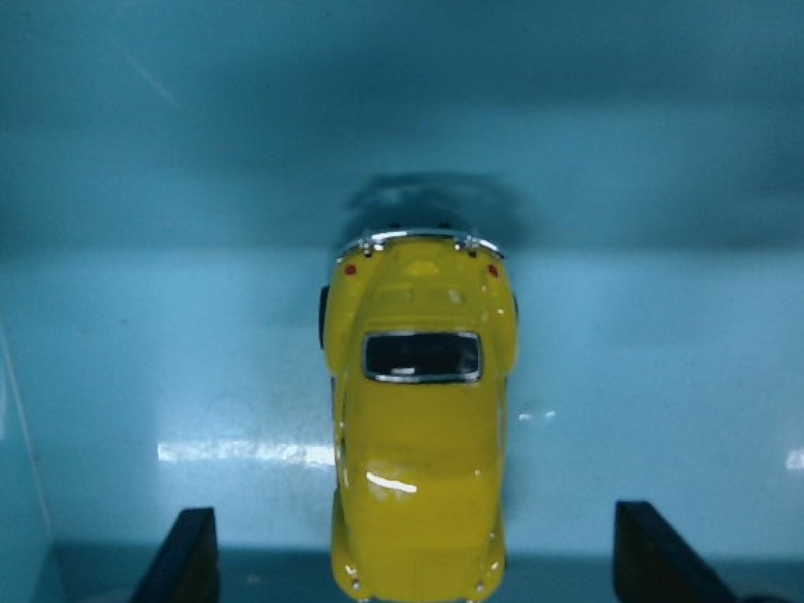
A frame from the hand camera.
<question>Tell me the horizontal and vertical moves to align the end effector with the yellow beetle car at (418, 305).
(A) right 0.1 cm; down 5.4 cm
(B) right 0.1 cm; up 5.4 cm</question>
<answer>B</answer>
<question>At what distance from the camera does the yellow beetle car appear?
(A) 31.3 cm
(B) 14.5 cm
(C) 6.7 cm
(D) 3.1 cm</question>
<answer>B</answer>
